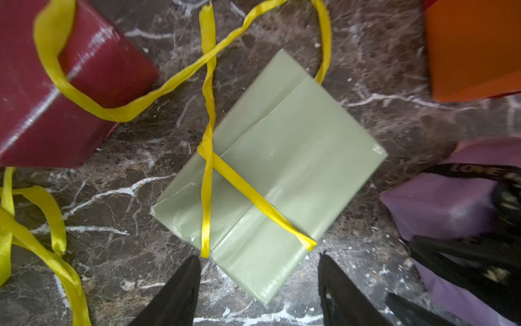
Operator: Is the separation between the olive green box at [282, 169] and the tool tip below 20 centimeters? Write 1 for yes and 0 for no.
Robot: 1
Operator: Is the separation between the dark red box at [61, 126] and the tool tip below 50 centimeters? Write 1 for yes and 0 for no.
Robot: 1
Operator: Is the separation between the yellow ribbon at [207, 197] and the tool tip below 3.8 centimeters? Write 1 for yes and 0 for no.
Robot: 0
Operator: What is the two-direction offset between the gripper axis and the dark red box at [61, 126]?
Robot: 16.7 centimeters left, 4.4 centimeters up
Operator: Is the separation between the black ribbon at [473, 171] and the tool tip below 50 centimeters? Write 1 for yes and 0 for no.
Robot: 1
